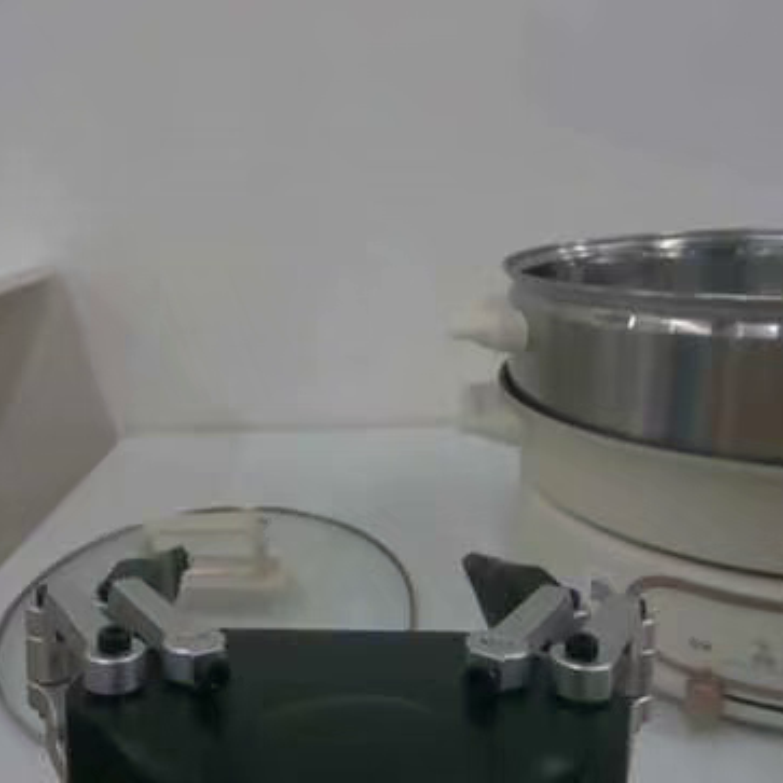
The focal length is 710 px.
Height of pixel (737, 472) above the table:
15.2 centimetres
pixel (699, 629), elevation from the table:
6.1 centimetres
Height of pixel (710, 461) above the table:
15.6 centimetres
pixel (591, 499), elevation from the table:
11.1 centimetres
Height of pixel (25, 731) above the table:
0.0 centimetres
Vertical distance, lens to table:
30.6 centimetres
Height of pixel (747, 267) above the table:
19.6 centimetres
